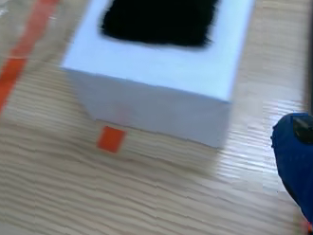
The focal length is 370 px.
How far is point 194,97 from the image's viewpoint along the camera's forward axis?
0.223 meters

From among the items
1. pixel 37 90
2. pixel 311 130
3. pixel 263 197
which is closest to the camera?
pixel 311 130

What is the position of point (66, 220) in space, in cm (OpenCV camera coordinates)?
(-6.7, 7.7, 27.9)

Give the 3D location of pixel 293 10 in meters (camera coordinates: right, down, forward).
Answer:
(0.124, -0.096, 0.331)

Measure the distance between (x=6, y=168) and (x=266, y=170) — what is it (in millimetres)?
206

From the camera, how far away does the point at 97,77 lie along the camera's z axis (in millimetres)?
236

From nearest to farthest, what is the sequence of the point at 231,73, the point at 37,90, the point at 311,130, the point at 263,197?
the point at 311,130 < the point at 231,73 < the point at 263,197 < the point at 37,90

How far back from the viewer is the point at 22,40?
320 mm

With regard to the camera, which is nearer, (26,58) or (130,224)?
(130,224)

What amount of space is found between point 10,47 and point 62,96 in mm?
63

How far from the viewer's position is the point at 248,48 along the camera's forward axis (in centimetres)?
32.0

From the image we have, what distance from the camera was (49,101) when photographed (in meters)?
0.324

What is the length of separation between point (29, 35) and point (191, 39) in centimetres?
16.0

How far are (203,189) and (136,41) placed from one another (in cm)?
11.8

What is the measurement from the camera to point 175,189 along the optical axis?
0.278 metres

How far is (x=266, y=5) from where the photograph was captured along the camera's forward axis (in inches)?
13.29

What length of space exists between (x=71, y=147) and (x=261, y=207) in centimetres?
15.4

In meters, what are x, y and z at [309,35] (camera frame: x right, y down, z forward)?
(0.133, -0.071, 0.318)

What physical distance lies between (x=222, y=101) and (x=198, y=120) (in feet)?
0.111

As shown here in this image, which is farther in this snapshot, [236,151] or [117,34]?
[236,151]

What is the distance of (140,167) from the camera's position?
28.9 cm

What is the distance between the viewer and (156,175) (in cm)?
28.4

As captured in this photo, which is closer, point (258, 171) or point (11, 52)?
point (258, 171)
